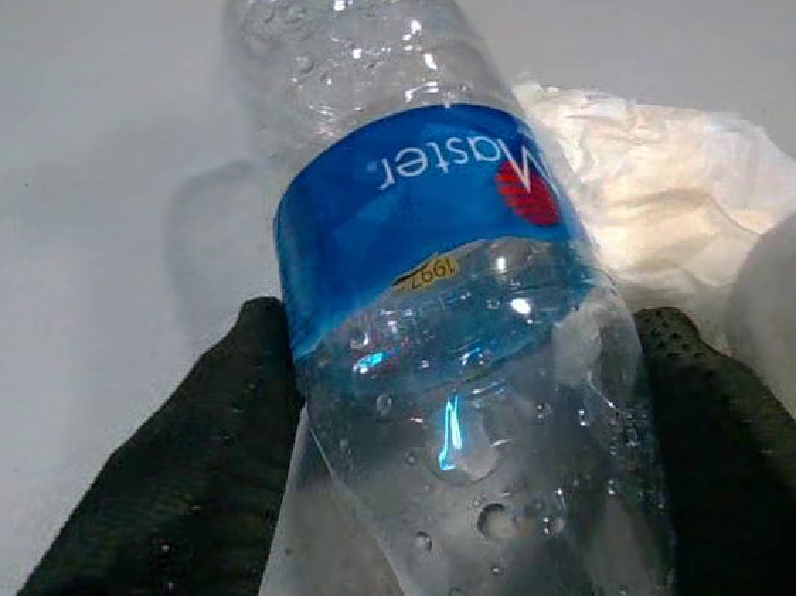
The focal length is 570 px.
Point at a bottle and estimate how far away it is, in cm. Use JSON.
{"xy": [465, 341], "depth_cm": 7.7}
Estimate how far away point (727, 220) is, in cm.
10.7
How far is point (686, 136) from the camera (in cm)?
12.1
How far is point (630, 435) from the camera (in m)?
0.079
